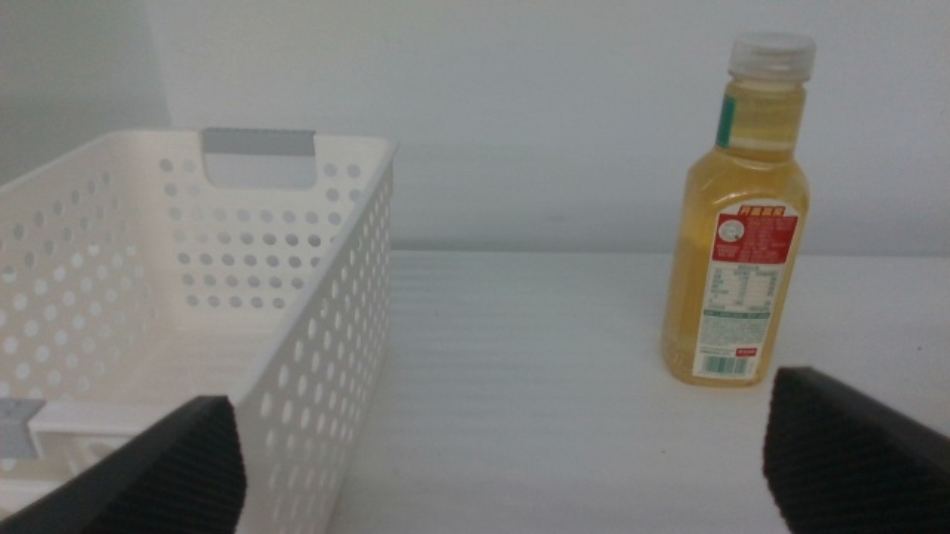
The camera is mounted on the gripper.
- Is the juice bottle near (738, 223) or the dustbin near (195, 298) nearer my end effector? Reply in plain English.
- Closest is the juice bottle.
